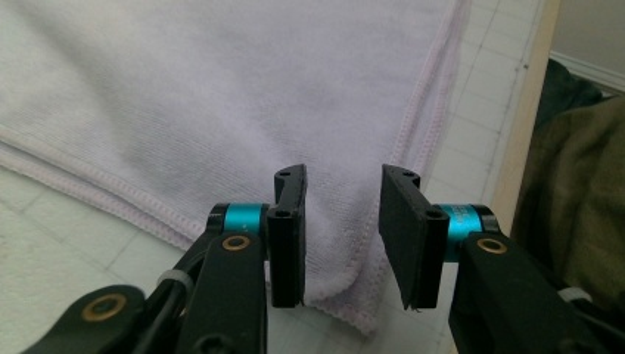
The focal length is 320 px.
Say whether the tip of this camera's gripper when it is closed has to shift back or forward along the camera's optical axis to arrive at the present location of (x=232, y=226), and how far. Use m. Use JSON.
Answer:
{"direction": "back", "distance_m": 0.033}

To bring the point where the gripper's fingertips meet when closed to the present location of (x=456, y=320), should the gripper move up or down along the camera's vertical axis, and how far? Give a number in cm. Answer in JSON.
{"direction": "down", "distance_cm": 2.5}

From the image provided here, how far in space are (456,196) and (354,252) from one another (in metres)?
0.052

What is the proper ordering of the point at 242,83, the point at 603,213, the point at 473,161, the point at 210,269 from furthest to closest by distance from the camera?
the point at 603,213
the point at 242,83
the point at 473,161
the point at 210,269

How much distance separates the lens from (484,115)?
0.529 feet

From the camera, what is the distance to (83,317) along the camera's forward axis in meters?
0.052

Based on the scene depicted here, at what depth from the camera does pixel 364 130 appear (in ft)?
0.508

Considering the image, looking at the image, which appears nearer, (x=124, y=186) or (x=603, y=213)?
(x=124, y=186)

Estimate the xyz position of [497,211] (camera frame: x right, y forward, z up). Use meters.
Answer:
(0.078, 0.135, -0.015)

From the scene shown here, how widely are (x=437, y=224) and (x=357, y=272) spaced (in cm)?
5.8

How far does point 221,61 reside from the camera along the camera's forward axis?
0.176 m

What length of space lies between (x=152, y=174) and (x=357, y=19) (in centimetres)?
14.8

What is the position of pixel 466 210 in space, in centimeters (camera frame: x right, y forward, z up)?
(3.9, 8.1, -0.8)

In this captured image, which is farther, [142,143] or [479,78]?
[479,78]

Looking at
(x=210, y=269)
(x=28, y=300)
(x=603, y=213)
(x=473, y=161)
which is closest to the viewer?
(x=210, y=269)

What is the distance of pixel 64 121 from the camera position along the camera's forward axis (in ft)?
0.502

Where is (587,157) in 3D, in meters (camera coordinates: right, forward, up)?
(0.202, 0.233, 0.015)

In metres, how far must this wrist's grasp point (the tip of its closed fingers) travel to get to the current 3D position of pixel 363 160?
0.039

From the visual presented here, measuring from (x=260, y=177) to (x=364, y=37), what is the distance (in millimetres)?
109

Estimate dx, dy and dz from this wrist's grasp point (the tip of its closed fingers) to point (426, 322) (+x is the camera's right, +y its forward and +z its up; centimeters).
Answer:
(3.1, 0.0, -4.4)

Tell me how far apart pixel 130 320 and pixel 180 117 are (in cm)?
12.2

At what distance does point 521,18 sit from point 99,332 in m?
0.257

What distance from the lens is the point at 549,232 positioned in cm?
20.5

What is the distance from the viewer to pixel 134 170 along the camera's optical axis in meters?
0.141

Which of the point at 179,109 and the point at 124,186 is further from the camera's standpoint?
the point at 179,109

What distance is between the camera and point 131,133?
0.151 metres

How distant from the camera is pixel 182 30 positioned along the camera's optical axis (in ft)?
0.615
